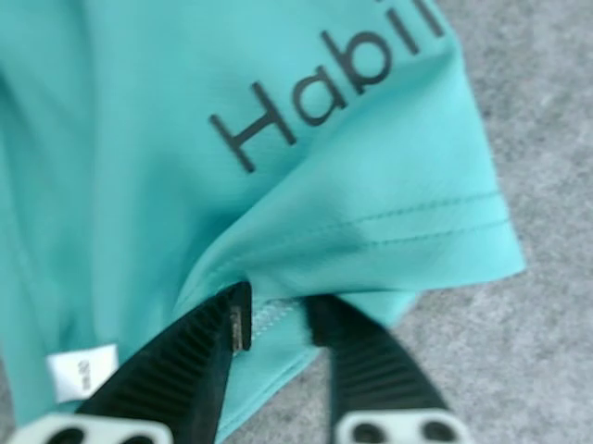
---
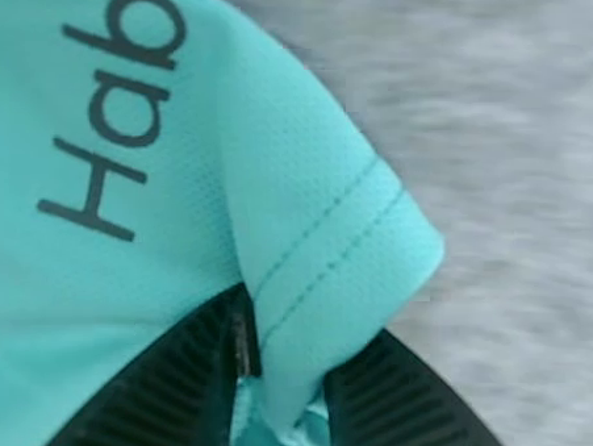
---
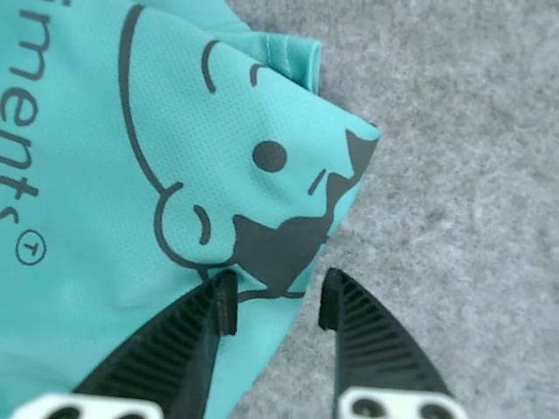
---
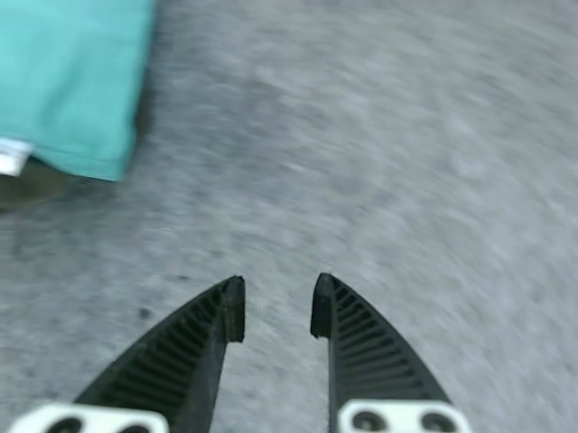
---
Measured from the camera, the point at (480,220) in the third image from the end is 112 millimetres away.
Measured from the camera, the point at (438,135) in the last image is 200 millimetres away.
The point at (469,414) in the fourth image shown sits 196 millimetres from the camera.
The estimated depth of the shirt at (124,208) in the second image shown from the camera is 114 millimetres.
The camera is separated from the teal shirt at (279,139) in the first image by 119 millimetres.
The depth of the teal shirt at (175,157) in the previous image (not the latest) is 127 millimetres.
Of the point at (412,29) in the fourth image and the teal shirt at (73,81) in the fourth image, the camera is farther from the point at (412,29) in the fourth image.
